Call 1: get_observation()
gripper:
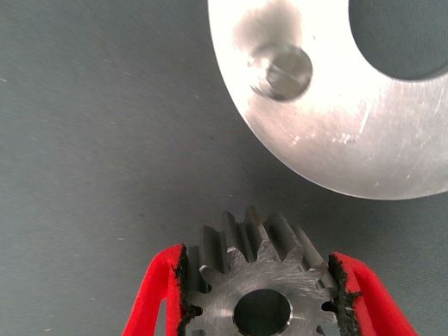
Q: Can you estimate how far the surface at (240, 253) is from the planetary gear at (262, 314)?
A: 0.022 meters
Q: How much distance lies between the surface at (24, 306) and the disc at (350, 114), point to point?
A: 0.151 meters
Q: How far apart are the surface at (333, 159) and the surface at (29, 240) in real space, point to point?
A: 0.120 meters
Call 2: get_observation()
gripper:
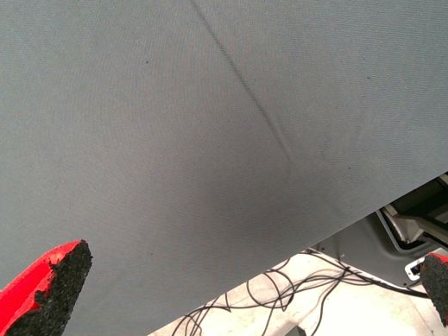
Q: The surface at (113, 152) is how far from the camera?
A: 0.230 meters
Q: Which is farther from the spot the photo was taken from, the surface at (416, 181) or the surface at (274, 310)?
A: The surface at (274, 310)
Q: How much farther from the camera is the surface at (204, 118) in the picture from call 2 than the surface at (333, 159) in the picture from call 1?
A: 0.105 meters
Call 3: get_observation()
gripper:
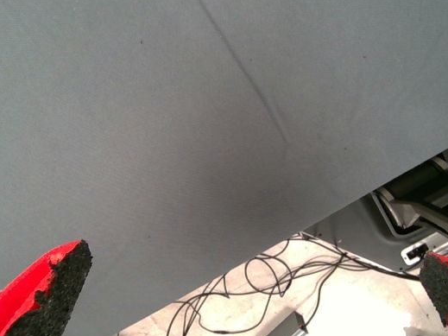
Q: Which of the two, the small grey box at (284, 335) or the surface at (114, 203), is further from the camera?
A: The small grey box at (284, 335)
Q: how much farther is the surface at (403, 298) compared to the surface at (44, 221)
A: 1.156 meters
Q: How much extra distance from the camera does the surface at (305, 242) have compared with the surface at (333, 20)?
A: 1.075 meters
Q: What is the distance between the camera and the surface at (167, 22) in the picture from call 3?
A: 0.209 meters
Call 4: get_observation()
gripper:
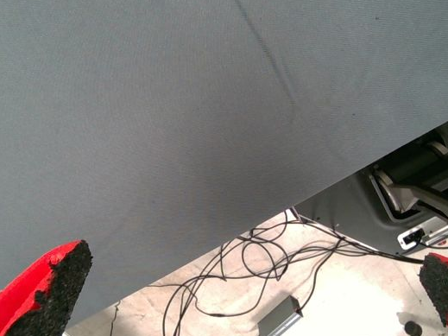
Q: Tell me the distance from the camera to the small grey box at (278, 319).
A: 1.389 meters
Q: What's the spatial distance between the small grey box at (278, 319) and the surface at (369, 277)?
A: 0.427 meters
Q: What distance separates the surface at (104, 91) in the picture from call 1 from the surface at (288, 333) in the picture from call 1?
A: 0.095 meters
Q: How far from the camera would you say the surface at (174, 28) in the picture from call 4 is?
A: 0.213 meters
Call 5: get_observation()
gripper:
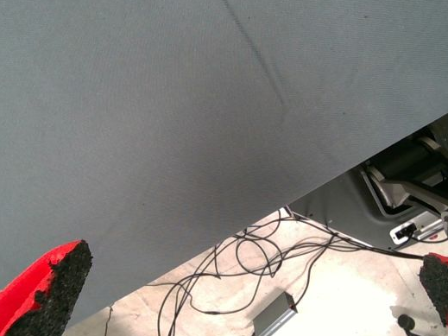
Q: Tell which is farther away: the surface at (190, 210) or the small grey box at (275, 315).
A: The small grey box at (275, 315)
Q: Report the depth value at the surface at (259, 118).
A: 0.234 meters
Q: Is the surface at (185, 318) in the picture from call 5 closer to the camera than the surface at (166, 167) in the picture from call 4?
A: No
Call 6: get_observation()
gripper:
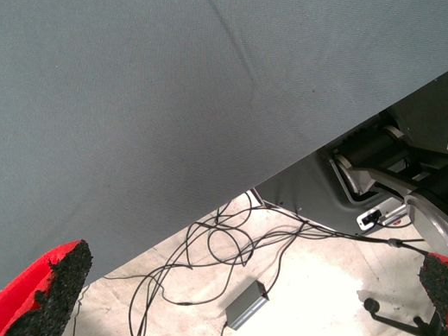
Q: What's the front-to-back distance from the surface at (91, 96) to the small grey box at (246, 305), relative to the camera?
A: 1.189 meters
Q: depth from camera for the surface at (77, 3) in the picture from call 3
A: 0.204 meters
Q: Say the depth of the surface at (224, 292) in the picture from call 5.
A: 1.414 meters
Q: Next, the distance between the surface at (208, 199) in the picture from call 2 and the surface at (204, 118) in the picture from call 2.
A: 0.059 meters
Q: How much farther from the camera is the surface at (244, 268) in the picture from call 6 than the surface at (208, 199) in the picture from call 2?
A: 1.170 meters
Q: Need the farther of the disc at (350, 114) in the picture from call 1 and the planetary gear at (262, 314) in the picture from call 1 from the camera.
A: The disc
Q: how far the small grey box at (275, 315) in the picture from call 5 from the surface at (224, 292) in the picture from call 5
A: 0.235 meters
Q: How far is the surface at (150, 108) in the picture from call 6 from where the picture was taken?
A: 0.225 meters
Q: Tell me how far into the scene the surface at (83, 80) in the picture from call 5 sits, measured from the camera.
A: 0.218 meters
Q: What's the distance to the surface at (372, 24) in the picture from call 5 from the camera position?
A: 0.216 meters
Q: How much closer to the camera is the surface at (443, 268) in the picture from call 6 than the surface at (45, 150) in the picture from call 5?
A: 0.148 meters
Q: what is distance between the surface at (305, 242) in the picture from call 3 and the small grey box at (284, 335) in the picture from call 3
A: 0.420 meters
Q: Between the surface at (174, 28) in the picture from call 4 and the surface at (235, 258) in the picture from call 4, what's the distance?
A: 1.218 meters
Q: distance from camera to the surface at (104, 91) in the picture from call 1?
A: 0.115 meters
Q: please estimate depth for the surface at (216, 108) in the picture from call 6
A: 0.231 meters
